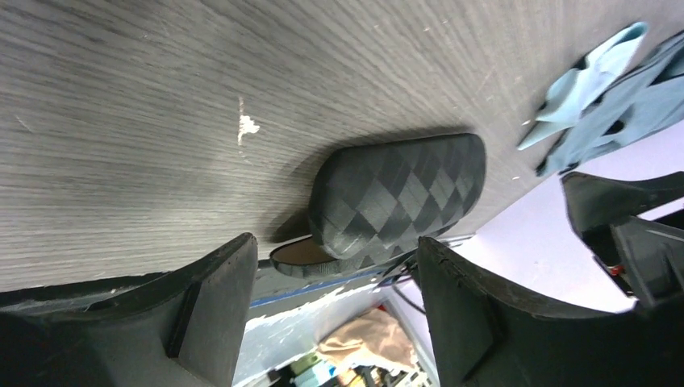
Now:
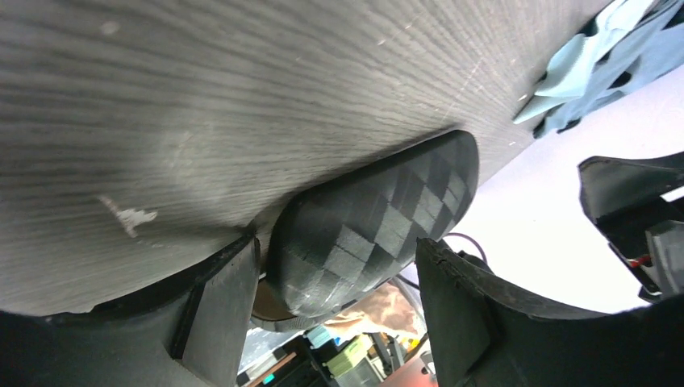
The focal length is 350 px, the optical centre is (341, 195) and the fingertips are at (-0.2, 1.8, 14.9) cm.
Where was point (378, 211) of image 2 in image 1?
[403, 173]
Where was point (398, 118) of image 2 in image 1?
[427, 104]
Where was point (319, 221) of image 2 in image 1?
[357, 169]
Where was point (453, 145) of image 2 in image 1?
[466, 141]
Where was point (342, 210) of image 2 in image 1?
[375, 164]
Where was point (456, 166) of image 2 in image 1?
[467, 159]
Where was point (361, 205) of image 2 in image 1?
[390, 165]
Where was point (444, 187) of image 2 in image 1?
[457, 173]
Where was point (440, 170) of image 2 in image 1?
[454, 158]
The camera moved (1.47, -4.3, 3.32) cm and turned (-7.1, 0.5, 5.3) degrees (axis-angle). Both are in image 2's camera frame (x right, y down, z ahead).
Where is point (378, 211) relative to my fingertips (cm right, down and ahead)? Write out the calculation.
In image 1: (403, 173)
Lens distortion: small
Corrected for the turn = (403, 173) rotated by (7.1, -0.5, -5.3) degrees = (397, 123)
Shift in y = 123 - 211 = -88 px
Pixels from centre = 123 - 195 = -72 px
Depth = (focal length * move down - pixels from centre * move ahead) / shift = (350 * (-4.3) - (-72) * 3.32) / (-88) = (-1505 - (-239.04)) / (-88) = -1265.96 / (-88) = 14.4 cm
Right of the camera = (x - centre x) * depth / focal length = (378 - 341) * 14.4 / 350 = 1.5 cm
Down from the camera = (y - centre y) * depth / focal length = (211 - 195) * 14.4 / 350 = 0.7 cm
From the fingertips = (right, down, depth) - fingertips = (1.5, 0.7, 14.4) - (-0.2, 1.8, 14.9) = (1.7, -1.1, -0.5) cm
Would closing now pinch that exact spot? maybe
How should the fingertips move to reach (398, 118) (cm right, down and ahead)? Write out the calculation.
In image 1: (427, 104)
Lens distortion: small
Corrected for the turn = (427, 104) rotated by (7.1, -0.5, -5.3) degrees = (416, 48)
Shift in y = 48 - 118 = -70 px
Pixels from centre = 48 - 195 = -147 px
Depth = (focal length * move down - pixels from centre * move ahead) / shift = (350 * (-4.3) - (-147) * 3.32) / (-70) = (-1505 - (-488.04)) / (-70) = -1016.96 / (-70) = 14.5 cm
Right of the camera = (x - centre x) * depth / focal length = (398 - 341) * 14.5 / 350 = 2.4 cm
Down from the camera = (y - centre y) * depth / focal length = (118 - 195) * 14.5 / 350 = -3.2 cm
From the fingertips = (right, down, depth) - fingertips = (2.4, -3.2, 14.5) - (-0.2, 1.8, 14.9) = (2.6, -5.0, -0.4) cm
Would closing now pinch that exact spot? no
